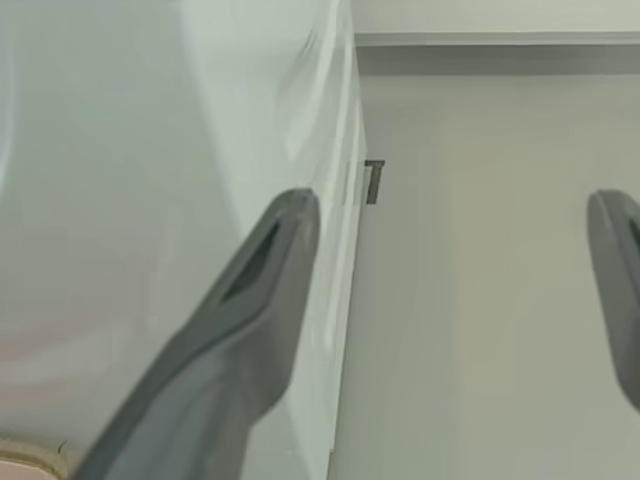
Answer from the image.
deeper object, the surface at (164,461) vs the surface at (531,226): surface at (531,226)
closer to viewer the surface at (523,77) vs the surface at (157,399): surface at (157,399)
sensor-to-surface at (123,74) distance (millimeters): 288
spatial distance the surface at (38,46) to the surface at (523,77) (millimeters): 865
est. distance the surface at (531,226) to the surface at (164,461) (millimeters): 735
nearer to lens (the surface at (38,46) / the surface at (415,55)): surface at (38,46)
Euclidean distance the surface at (157,399) to the surface at (123,74) (millimeters): 235
